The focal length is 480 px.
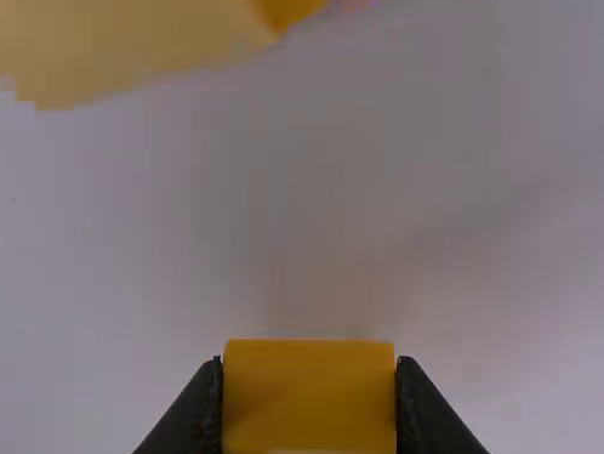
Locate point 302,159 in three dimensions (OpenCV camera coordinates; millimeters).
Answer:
(0, -14, 101)

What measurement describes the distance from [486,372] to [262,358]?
0.08 meters

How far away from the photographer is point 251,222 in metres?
0.11

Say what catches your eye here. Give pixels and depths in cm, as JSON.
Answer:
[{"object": "yellow block", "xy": [308, 402], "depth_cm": 8.8}]

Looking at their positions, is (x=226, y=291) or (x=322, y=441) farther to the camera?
(x=226, y=291)

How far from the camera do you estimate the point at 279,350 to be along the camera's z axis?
0.304 feet

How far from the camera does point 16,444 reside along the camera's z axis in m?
0.18

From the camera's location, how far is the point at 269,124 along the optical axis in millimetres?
96

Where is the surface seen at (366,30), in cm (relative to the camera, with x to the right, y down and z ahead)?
(1.2, -3.5, 8.4)

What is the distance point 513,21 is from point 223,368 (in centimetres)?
8.3

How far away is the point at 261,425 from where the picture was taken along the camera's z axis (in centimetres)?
8.7

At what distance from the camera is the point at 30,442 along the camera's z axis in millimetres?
177

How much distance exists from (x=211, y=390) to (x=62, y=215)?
0.198ft

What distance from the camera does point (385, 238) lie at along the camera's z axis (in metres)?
0.11

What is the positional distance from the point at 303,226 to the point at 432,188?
30 millimetres

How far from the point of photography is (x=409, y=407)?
0.08 meters

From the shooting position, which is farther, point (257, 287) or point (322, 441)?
point (257, 287)

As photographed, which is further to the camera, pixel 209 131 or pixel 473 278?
pixel 473 278
